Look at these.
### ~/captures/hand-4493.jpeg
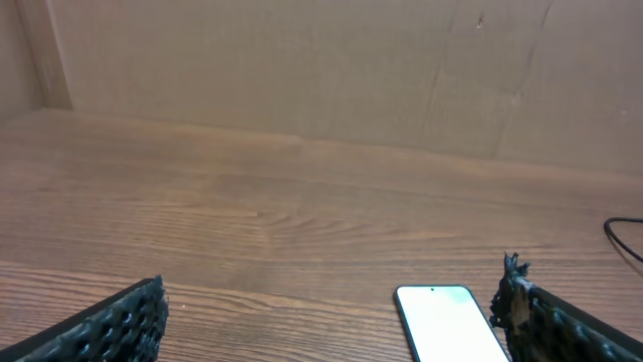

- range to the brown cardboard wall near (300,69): 57.3 cm
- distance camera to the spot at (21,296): 27.2 cm
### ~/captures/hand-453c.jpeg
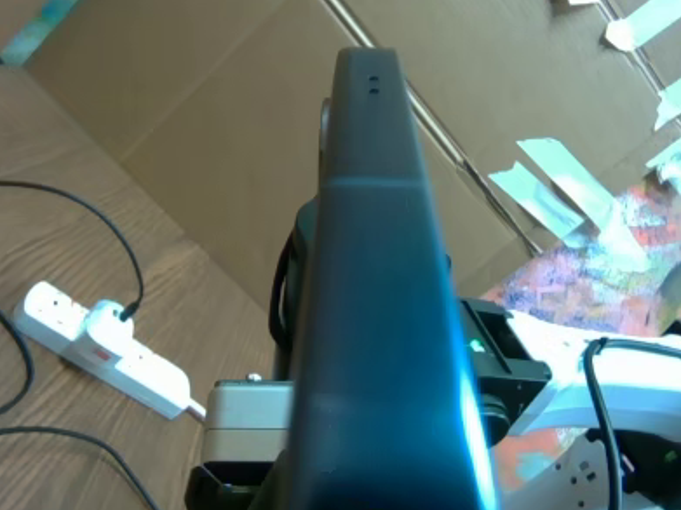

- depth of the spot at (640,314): 106.1 cm
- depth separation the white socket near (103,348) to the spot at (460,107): 38.9 cm
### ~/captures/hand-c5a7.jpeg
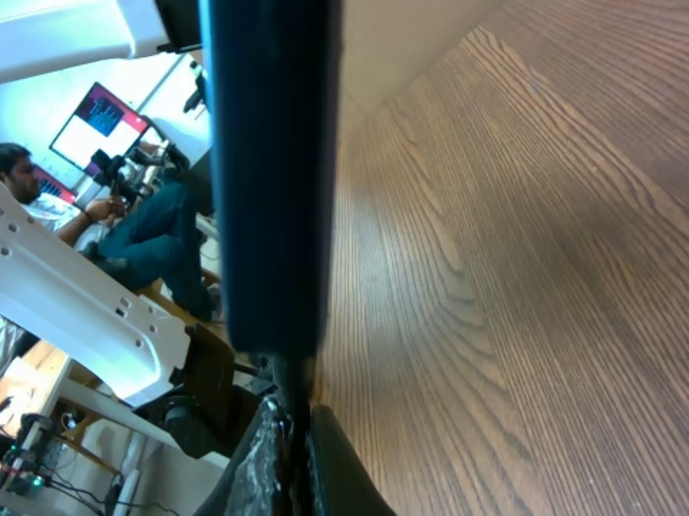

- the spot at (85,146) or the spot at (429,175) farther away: the spot at (85,146)
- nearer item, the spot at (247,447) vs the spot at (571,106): the spot at (247,447)
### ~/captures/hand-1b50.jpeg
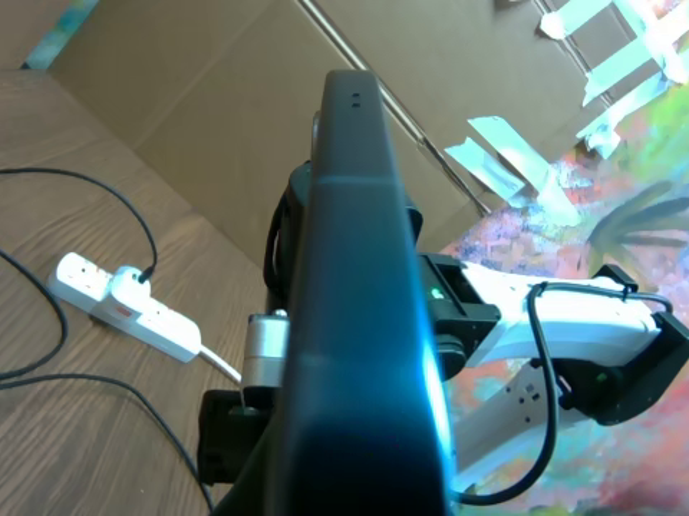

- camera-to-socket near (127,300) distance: 52.7 cm
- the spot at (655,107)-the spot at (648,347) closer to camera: the spot at (648,347)
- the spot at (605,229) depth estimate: 104.8 cm
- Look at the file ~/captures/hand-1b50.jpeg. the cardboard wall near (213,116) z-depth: 90.5 cm
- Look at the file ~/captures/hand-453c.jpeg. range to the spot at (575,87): 92.2 cm
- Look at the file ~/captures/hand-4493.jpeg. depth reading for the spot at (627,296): 34.0 cm
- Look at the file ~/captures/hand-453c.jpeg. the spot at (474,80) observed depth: 91.8 cm
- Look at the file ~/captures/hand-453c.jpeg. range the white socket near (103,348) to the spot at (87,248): 22.2 cm
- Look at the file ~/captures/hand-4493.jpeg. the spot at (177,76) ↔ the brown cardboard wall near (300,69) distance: 22.7 cm
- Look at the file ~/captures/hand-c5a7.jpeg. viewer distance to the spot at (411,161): 64.7 cm
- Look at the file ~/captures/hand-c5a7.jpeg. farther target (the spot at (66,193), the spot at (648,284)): the spot at (66,193)
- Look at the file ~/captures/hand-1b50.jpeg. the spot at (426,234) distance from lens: 102.2 cm
